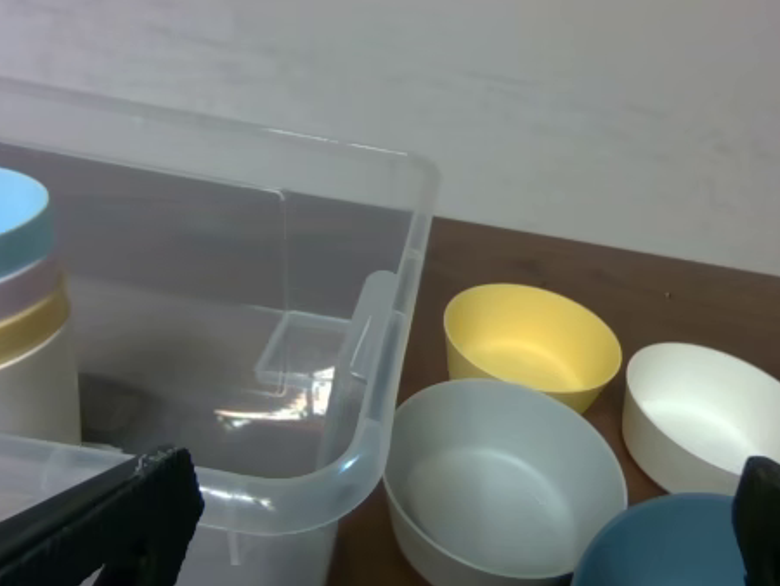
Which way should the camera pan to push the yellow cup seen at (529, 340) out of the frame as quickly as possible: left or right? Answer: left
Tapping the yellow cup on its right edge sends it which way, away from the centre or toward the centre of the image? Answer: toward the centre
